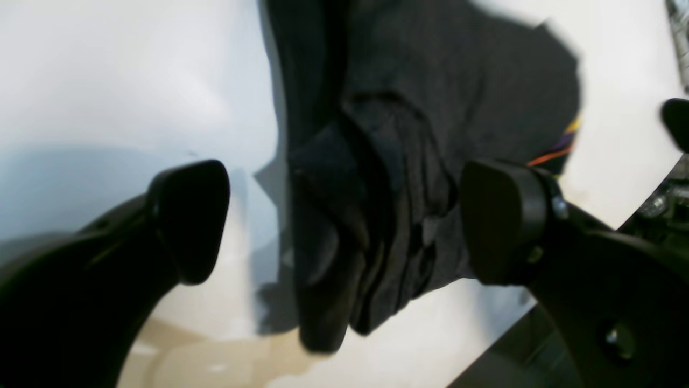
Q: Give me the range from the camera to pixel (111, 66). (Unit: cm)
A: 11.0cm
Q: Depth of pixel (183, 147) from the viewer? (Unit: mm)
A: 125mm
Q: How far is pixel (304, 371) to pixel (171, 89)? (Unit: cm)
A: 16.0cm
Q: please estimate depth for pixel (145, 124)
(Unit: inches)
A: 4.6in
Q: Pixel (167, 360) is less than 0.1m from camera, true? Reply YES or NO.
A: NO
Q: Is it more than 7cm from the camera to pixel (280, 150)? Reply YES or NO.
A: YES
